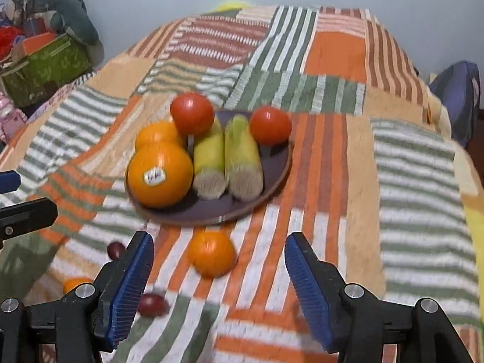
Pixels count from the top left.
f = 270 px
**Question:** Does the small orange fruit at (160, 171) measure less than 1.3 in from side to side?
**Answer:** No

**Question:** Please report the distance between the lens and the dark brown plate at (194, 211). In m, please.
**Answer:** About 0.264 m

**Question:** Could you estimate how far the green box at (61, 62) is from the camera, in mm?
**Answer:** About 1307 mm

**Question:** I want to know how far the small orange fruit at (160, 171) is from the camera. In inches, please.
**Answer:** About 9.5 in

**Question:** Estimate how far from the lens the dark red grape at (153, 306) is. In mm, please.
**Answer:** About 183 mm

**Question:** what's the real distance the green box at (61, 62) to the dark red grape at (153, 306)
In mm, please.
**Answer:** About 1602 mm

